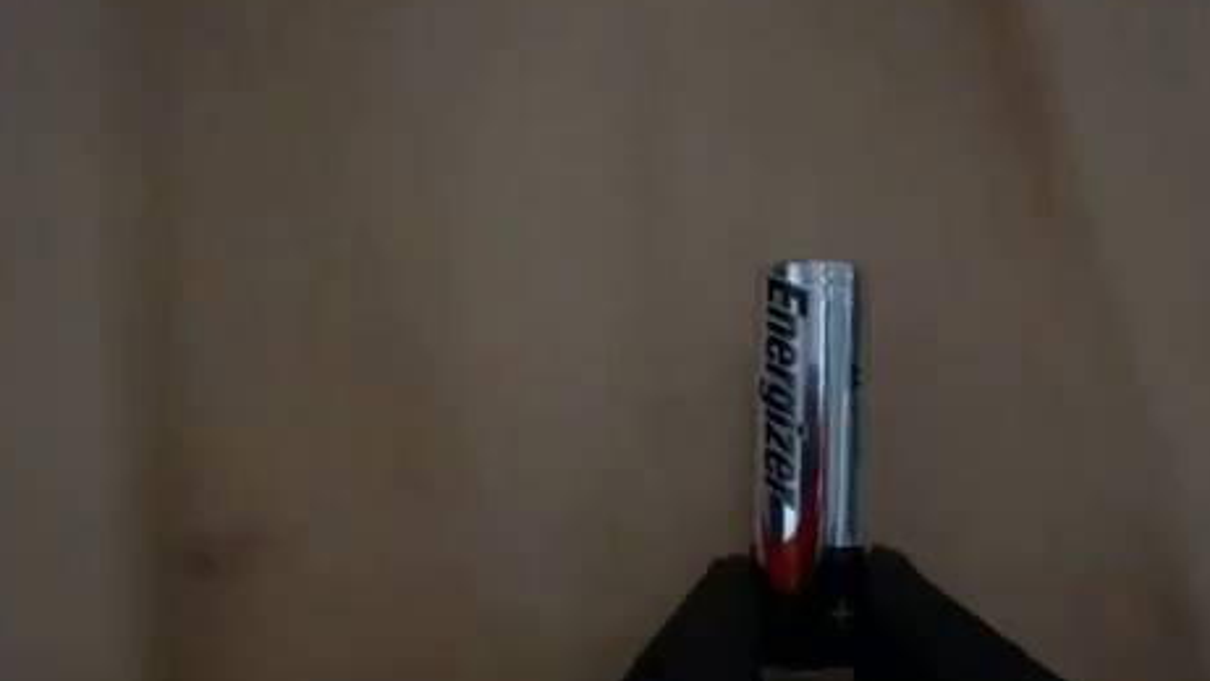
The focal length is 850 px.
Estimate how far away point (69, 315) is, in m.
0.106
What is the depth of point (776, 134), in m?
0.125
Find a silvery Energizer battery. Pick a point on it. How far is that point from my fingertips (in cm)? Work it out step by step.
Where the fingertips would meet: pixel (813, 594), depth ≈ 11.0 cm
Silvery Energizer battery: pixel (813, 289), depth ≈ 9.6 cm
Ahead = object depth - fingertip depth = 9.6 - 11.0 = -1.4 cm
Right of the fingertips ≈ -0.1 cm
Down from the fingertips ≈ -3.7 cm
Total distance = sqrt(ahead^2 + right^2 + down^2) = sqrt((-1.4)^2 + (-0.1)^2 + (-3.7)^2) = 4.0 cm
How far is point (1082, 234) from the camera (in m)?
0.127
